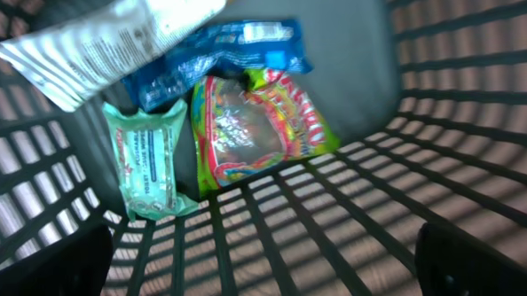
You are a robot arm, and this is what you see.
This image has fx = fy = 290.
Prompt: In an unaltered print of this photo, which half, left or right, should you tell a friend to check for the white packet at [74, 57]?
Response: Left.

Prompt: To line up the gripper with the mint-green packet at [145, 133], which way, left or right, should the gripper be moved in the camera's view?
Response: Left.

